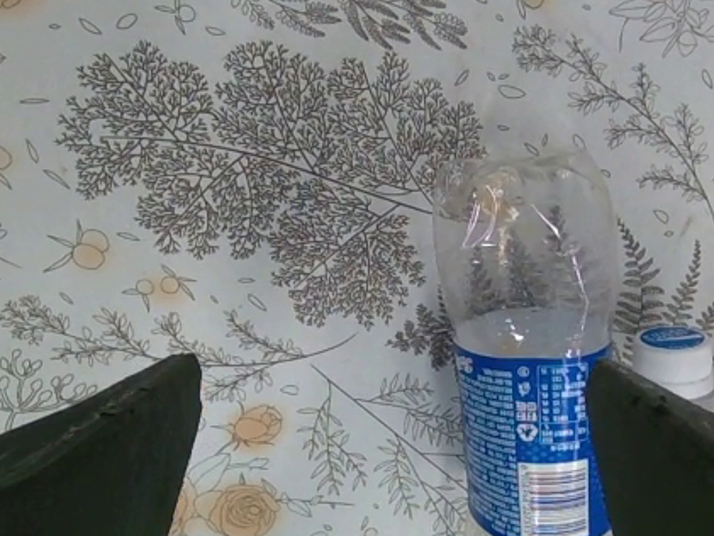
Query: Sideways bump of the white cap at x=672, y=355 with the gripper: leading edge is right or left, camera view?
Result: Right
Query: Swinging the camera right or left: which one points it more away from the white cap at x=672, y=355?
Result: Left
Query: Suppose the image were accidentally flipped left-to-right. On which side of centre would the blue-labelled bottle at x=524, y=229 then be, right or left?
Result: Left
Query: Reading the photo right to left like a line of Arabic text, do you come to the blue-labelled bottle at x=524, y=229 before or after the photo's centre?
Result: Before
